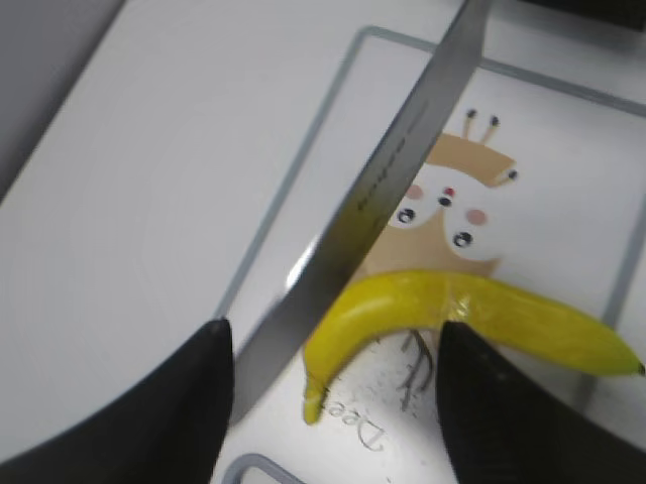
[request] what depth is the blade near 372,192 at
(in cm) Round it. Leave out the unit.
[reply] 35
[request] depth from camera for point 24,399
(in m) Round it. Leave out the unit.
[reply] 0.37
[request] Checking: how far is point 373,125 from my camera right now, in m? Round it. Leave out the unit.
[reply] 0.36
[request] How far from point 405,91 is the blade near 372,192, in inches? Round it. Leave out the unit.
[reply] 3
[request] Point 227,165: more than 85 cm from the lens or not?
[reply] No
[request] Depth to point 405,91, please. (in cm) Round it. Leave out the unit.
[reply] 36
